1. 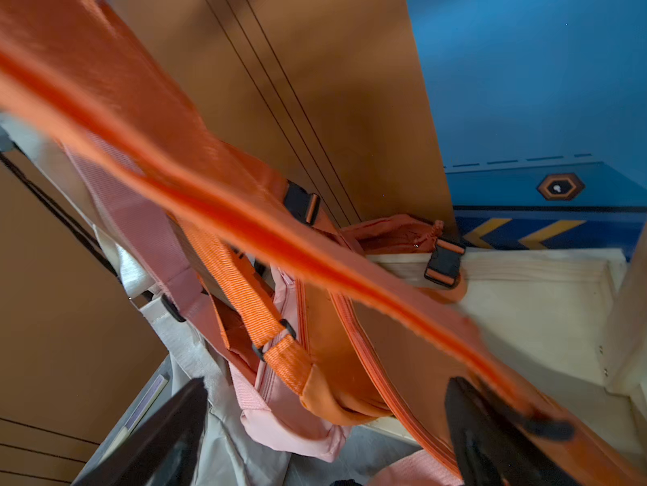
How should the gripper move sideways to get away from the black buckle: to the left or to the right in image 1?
left

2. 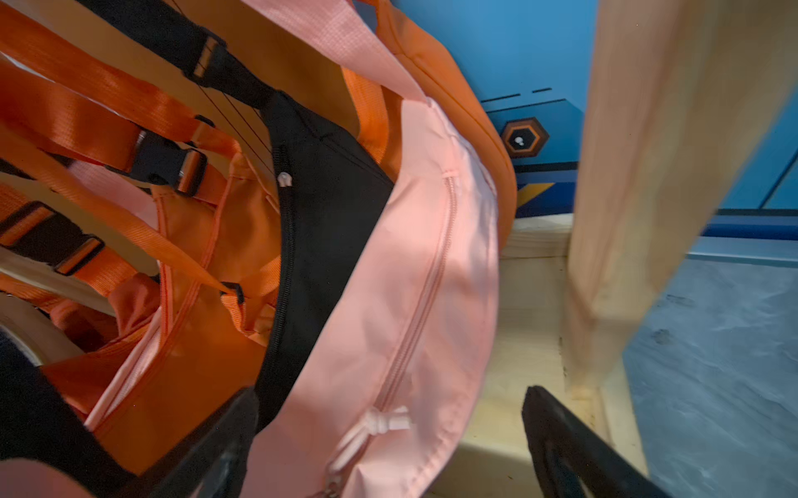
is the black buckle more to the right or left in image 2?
left

